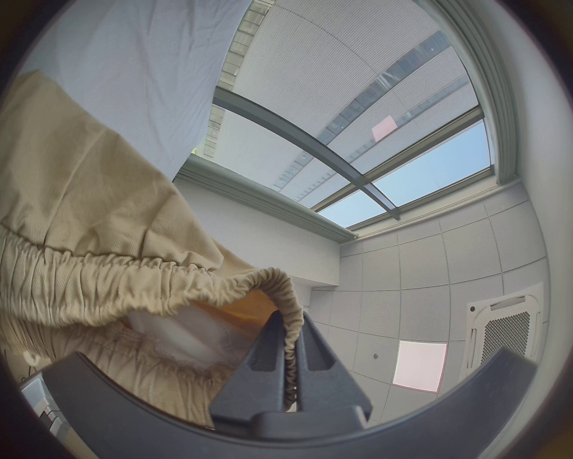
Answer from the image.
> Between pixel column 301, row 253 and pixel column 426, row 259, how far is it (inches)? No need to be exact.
67
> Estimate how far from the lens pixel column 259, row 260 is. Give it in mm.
1965
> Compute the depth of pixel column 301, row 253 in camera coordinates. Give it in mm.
2335
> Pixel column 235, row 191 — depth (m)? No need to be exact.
1.81
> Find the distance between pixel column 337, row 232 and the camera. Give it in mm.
2467
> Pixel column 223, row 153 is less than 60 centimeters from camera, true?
no
